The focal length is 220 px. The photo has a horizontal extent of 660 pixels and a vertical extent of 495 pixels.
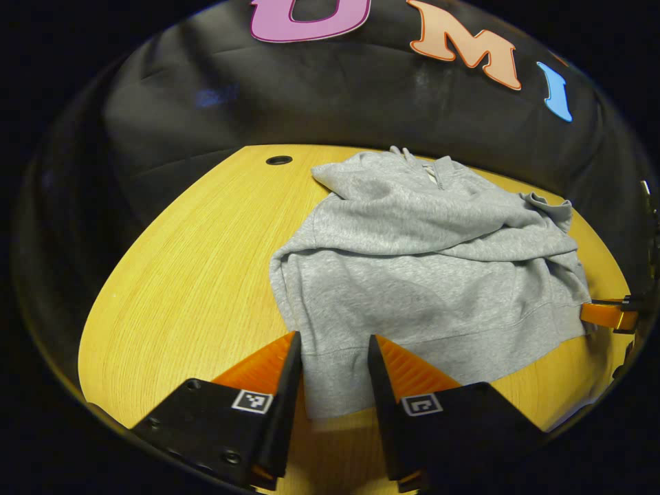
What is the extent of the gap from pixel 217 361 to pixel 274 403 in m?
0.096

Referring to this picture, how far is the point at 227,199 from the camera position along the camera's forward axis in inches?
11.70

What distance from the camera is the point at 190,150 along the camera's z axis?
44.2cm

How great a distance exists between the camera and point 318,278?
0.580 ft

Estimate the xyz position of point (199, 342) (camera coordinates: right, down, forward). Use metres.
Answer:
(-0.106, 0.085, 0.139)

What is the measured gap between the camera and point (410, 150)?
18.60 inches

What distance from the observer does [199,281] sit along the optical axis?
0.184 metres

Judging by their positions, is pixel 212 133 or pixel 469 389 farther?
pixel 212 133

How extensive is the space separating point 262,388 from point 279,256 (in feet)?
0.449

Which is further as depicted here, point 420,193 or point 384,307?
point 420,193

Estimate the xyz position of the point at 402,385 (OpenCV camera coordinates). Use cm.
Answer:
(3.2, 7.1, 7.7)

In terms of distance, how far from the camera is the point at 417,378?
0.081 meters

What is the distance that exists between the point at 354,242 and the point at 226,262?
129mm

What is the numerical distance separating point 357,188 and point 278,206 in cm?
10.8

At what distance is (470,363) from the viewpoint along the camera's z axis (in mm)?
116

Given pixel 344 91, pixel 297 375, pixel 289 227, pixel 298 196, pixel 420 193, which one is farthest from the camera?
pixel 344 91

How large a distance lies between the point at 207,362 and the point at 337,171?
293 millimetres

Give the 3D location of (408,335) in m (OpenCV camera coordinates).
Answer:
(0.057, 0.072, 0.141)

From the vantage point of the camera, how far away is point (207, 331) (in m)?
0.147

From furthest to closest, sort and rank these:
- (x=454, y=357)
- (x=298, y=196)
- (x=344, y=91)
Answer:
(x=344, y=91) > (x=298, y=196) > (x=454, y=357)

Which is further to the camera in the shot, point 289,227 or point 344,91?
point 344,91

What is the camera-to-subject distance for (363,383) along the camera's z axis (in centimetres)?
11.2

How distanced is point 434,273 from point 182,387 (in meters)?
0.207
